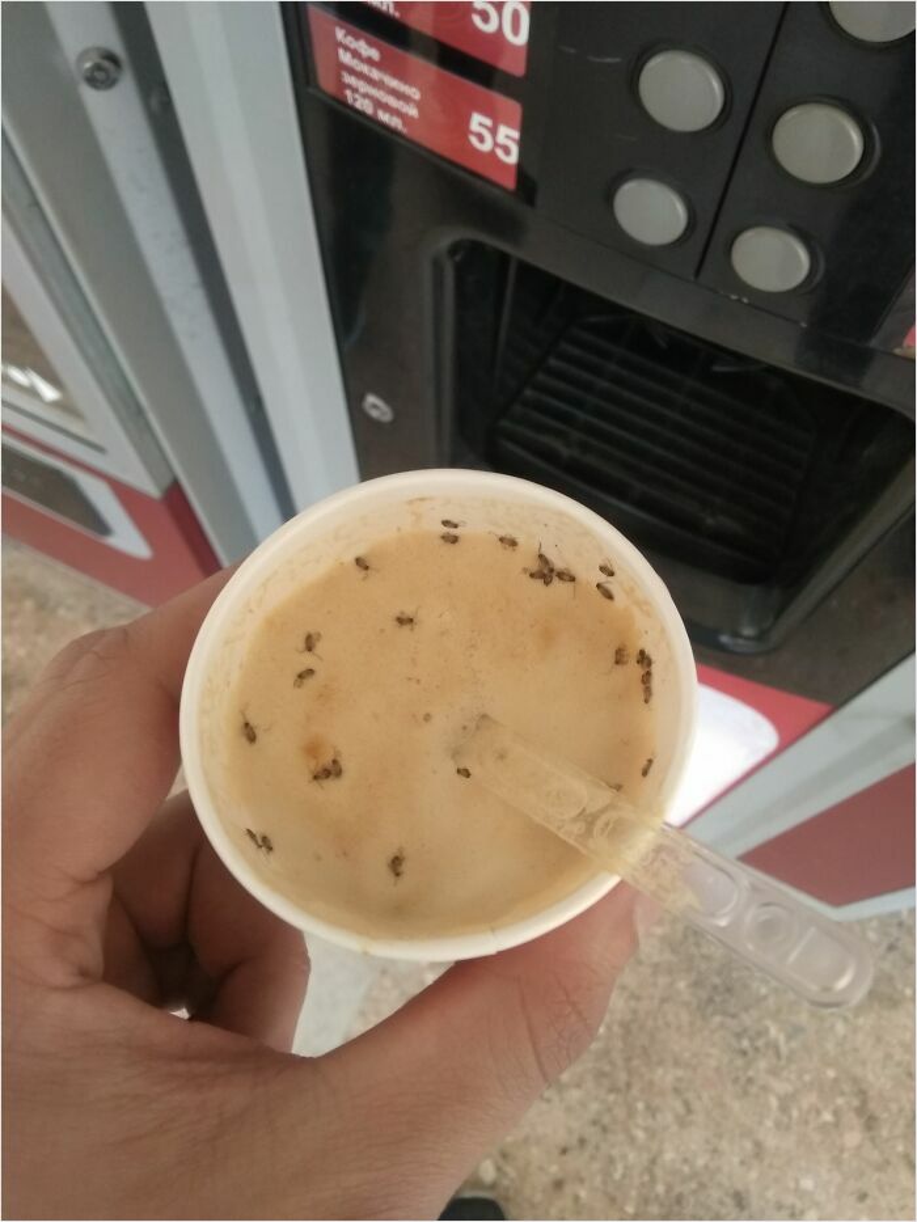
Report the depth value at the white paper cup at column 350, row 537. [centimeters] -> 23.8
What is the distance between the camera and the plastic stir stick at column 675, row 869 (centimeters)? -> 21.2
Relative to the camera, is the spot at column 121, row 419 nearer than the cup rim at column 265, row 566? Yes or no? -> no
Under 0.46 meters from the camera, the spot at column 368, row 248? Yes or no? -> yes
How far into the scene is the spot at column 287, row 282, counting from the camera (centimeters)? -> 28.2
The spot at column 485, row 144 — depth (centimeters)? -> 23.2
